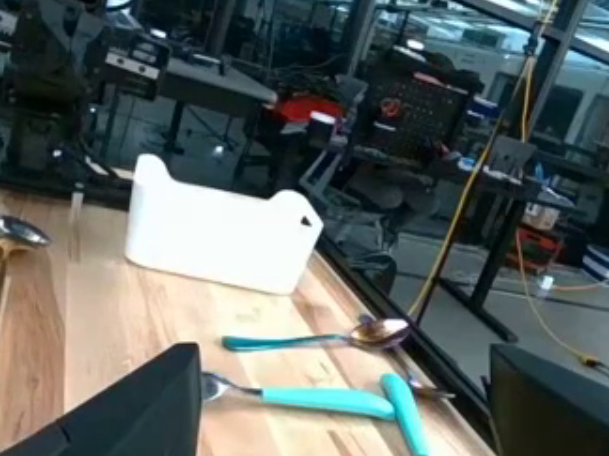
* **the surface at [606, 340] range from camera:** 3.67 m
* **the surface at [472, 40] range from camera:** 4.20 m
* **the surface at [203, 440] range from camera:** 0.37 m
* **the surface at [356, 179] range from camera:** 3.56 m
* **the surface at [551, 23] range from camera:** 4.25 m
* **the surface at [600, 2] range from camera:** 4.39 m
